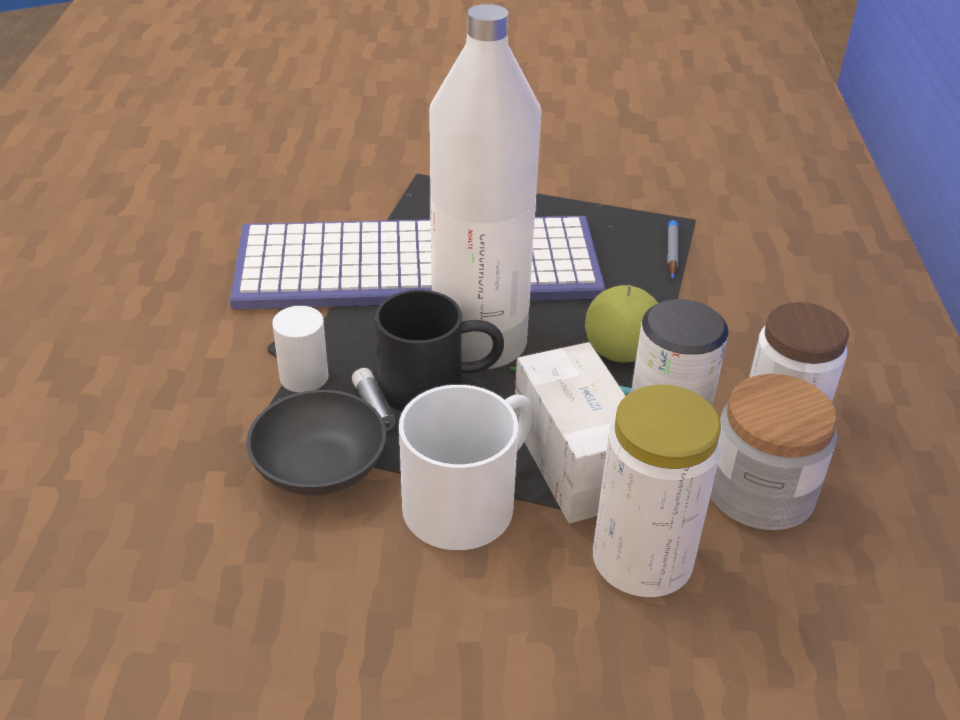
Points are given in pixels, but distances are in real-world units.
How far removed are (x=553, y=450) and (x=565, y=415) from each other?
1.21 inches

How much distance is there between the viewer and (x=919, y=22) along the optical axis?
56.47 inches

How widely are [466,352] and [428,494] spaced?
208mm

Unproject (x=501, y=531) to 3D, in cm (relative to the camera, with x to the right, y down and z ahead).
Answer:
(1.6, 13.0, 81.4)

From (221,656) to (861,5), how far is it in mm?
1428

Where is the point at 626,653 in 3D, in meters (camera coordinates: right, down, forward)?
(0.101, 0.202, 0.740)

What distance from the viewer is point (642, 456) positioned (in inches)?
27.14

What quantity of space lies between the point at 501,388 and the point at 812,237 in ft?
1.363

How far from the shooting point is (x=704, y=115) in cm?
134.0

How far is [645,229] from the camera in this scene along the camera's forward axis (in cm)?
113.9

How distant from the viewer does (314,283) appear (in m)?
1.025

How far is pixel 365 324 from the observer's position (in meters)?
1.007

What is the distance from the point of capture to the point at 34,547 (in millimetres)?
800

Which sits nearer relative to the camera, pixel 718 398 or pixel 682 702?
pixel 682 702

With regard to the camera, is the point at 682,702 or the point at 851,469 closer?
the point at 682,702

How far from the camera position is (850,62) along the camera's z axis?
5.619ft

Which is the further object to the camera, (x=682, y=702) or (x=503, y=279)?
(x=503, y=279)

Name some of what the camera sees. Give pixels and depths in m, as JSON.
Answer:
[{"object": "pen", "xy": [672, 247], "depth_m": 1.096}, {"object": "battery", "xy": [373, 395], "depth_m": 0.905}]
